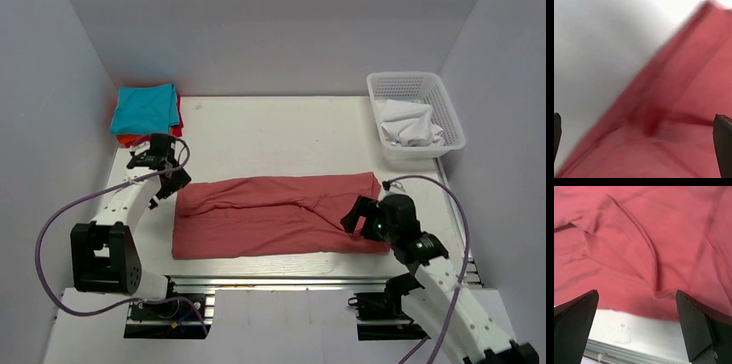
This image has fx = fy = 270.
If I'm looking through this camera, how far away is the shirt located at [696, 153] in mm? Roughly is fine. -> about 249 mm
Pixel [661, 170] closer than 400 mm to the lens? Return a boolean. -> true
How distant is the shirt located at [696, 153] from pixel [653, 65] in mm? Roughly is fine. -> about 92 mm
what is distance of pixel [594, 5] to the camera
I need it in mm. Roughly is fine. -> about 207 mm
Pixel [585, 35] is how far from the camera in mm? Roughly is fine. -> about 214 mm
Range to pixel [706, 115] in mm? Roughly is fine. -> about 236 mm
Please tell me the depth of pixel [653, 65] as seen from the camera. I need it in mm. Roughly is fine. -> about 221 mm
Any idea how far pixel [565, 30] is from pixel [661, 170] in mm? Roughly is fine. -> about 150 mm
